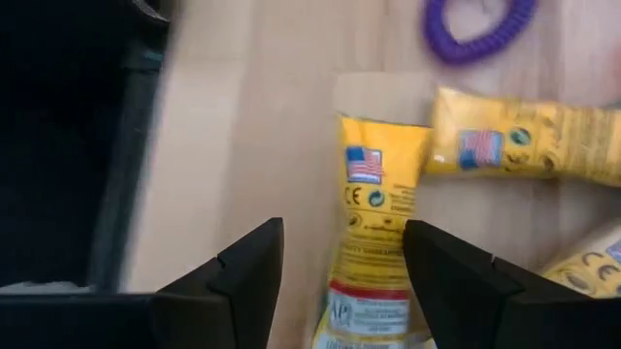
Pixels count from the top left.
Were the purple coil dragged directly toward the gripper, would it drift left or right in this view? left
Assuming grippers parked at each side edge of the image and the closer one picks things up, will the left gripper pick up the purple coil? no
